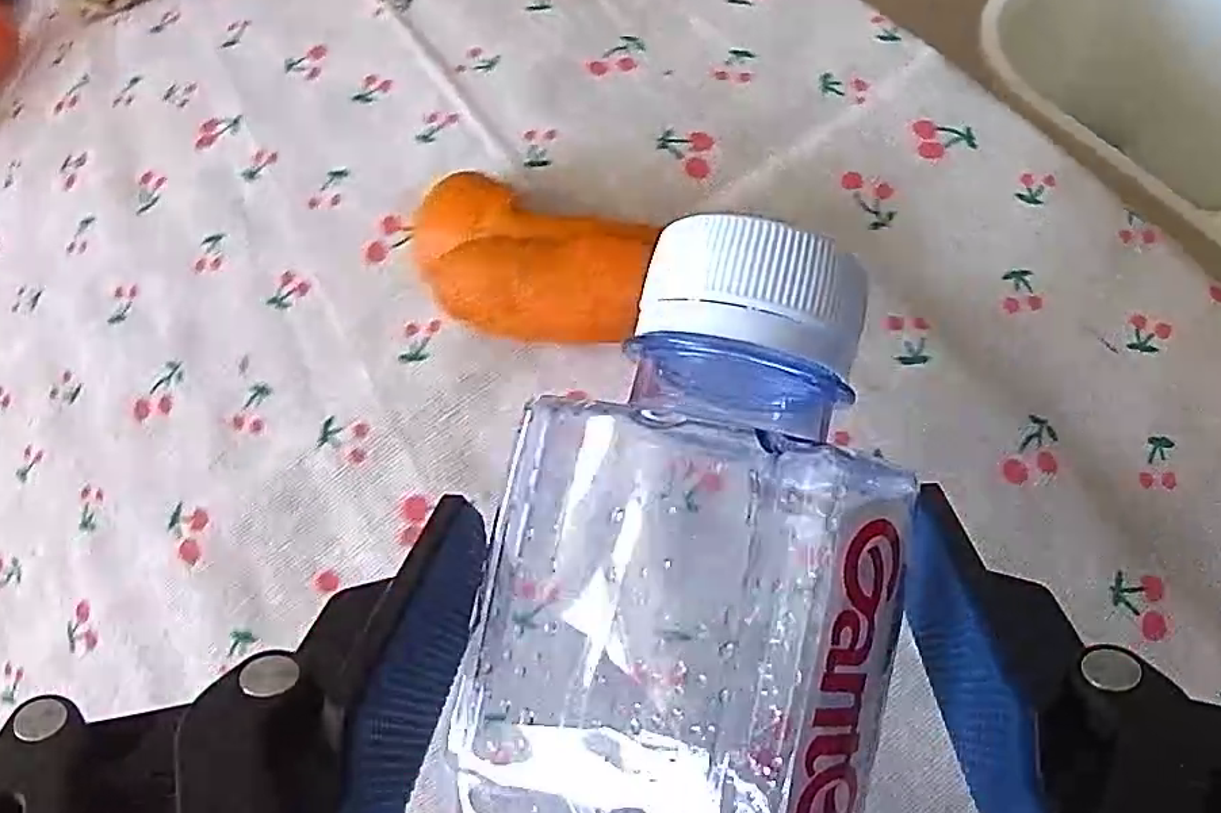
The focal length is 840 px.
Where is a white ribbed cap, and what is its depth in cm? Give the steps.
Position in the image: (747, 279)
Edges: (650, 264), (865, 311)
Span in the image = sqrt((865 - 650)^2 + (311 - 264)^2) = 220 px
True span ≈ 2.8 cm
Distance from the camera = focal length * true span / span in the image = 840 * 2.8 / 220 = 10.7 cm
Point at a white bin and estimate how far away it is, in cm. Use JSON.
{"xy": [1183, 41], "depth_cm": 40.7}
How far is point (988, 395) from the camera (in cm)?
17.5
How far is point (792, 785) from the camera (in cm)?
8.1
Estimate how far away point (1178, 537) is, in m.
0.156
